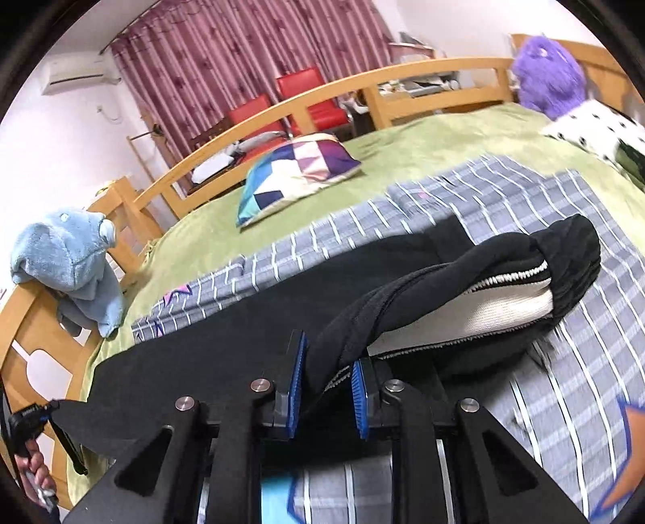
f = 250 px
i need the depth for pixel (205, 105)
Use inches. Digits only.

65.7

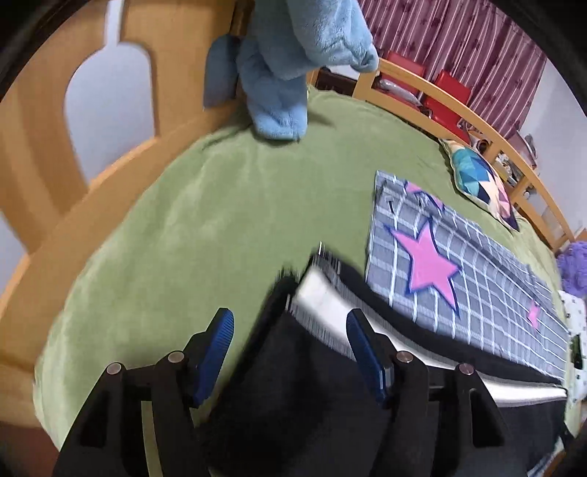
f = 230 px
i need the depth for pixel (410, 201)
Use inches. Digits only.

14.3

